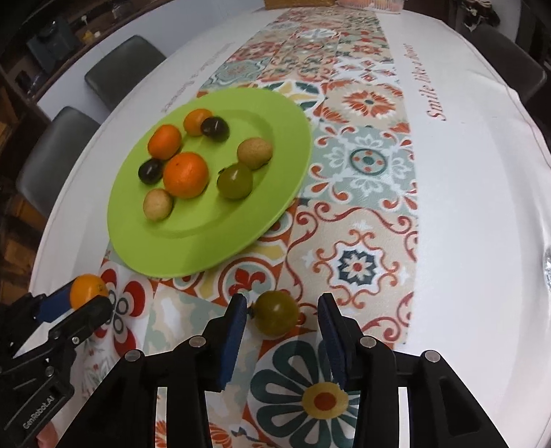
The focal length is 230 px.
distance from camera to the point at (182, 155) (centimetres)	16.9
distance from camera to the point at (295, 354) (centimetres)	12.5
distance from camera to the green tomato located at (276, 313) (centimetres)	11.9
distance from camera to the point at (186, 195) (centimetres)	17.4
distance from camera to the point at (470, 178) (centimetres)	14.8
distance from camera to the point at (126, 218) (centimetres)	19.0
